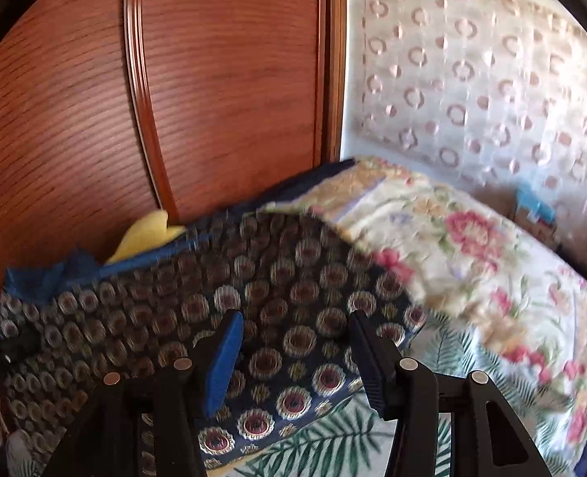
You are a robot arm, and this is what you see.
Q: How far off is point column 378, row 164 from whoever took this picture? Give it in meters.
A: 1.01
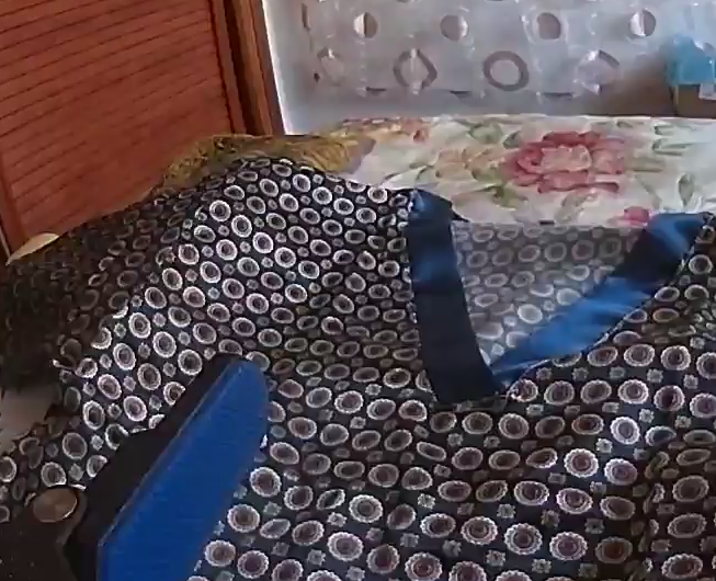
Q: How far off is point column 550, row 473 from whoever took this picture? Give it in meters.
A: 0.29
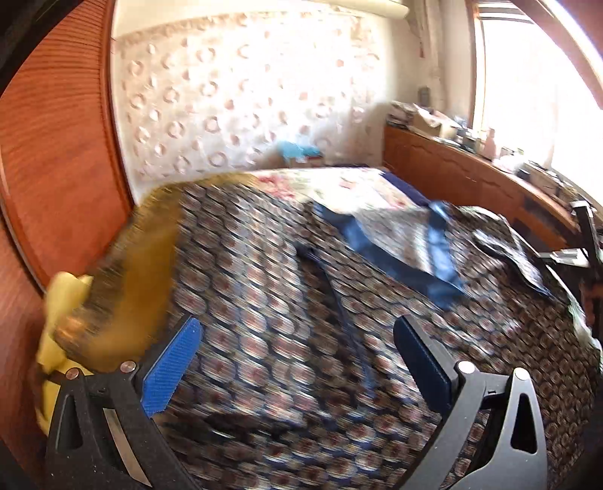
Q: How far off is point column 401, row 74 from whoever took this picture? Give it in meters.
A: 1.53
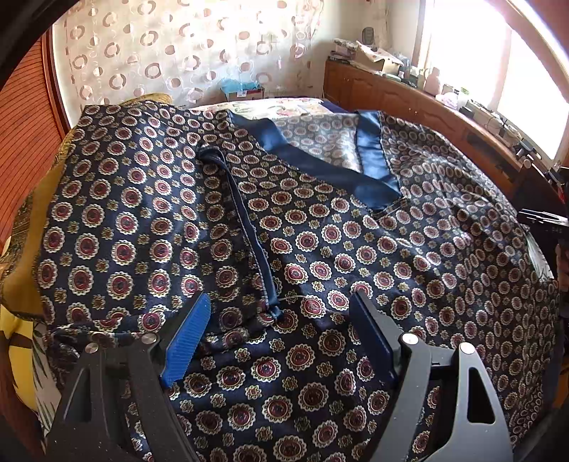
Q: How far off is point column 307, row 320 from whoever took this picture? Give it in meters.
A: 0.11
